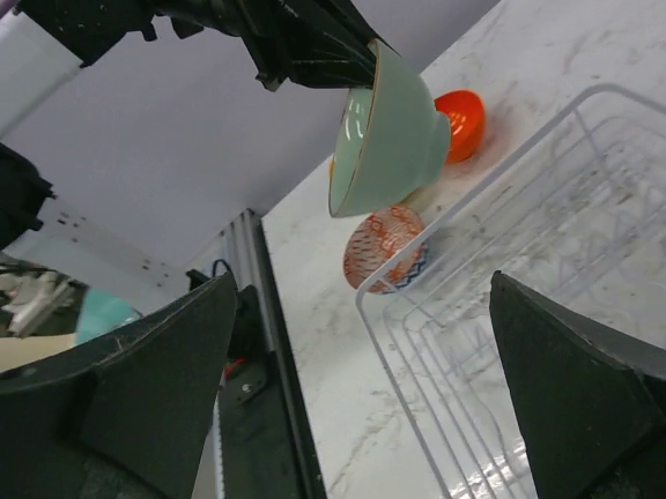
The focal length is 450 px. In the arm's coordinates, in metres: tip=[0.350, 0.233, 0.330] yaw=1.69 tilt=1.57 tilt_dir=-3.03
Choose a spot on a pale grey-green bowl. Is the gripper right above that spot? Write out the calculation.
Pale grey-green bowl: at (394, 134)
Going straight down, the gripper lands at: (605, 464)
Offset right in the picture: about -0.006 m
Offset up in the picture: about 0.125 m
Picture right, in the arm's axes = (cos(yaw), sin(yaw)) = (cos(1.69), sin(1.69)) = (-0.119, 0.993)
Picture up, in the arm's axes = (-sin(yaw), cos(yaw)) = (-0.993, -0.119)
Move = offset right * picture right + offset up * picture up = -0.006 * (-0.119, 0.993) + 0.125 * (-0.993, -0.119) = (-0.123, -0.021) m
Goal = tip + move = (0.350, 0.233) + (-0.123, -0.021) = (0.227, 0.212) m
Length of the move = sqrt((-0.123)^2 + (-0.021)^2) = 0.125 m
Lined up (within 0.02 m)? 0.125 >= 0.02, so no
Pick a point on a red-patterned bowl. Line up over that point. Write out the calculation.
Red-patterned bowl: at (386, 230)
Going straight down, the gripper lands at: (605, 464)
Offset right in the picture: about -0.169 m
Offset up in the picture: about 0.296 m
Picture right, in the arm's axes = (cos(yaw), sin(yaw)) = (cos(1.69), sin(1.69)) = (-0.119, 0.993)
Picture up, in the arm's axes = (-sin(yaw), cos(yaw)) = (-0.993, -0.119)
Move = offset right * picture right + offset up * picture up = -0.169 * (-0.119, 0.993) + 0.296 * (-0.993, -0.119) = (-0.274, -0.203) m
Goal = tip + move = (0.350, 0.233) + (-0.274, -0.203) = (0.076, 0.030) m
Length of the move = sqrt((-0.274)^2 + (-0.203)^2) = 0.341 m
Lined up before the move (within 0.02 m)? 0.341 >= 0.02, so no
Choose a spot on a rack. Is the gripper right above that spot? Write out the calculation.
Rack: at (613, 213)
Going straight down, the gripper lands at: (605, 464)
Offset right in the picture: about 0.081 m
Offset up in the picture: about 0.215 m
Picture right, in the arm's axes = (cos(yaw), sin(yaw)) = (cos(1.69), sin(1.69)) = (-0.119, 0.993)
Picture up, in the arm's axes = (-sin(yaw), cos(yaw)) = (-0.993, -0.119)
Move = offset right * picture right + offset up * picture up = 0.081 * (-0.119, 0.993) + 0.215 * (-0.993, -0.119) = (-0.223, 0.055) m
Goal = tip + move = (0.350, 0.233) + (-0.223, 0.055) = (0.127, 0.288) m
Length of the move = sqrt((-0.223)^2 + 0.055^2) = 0.230 m
Lined up (within 0.02 m)? 0.230 >= 0.02, so no
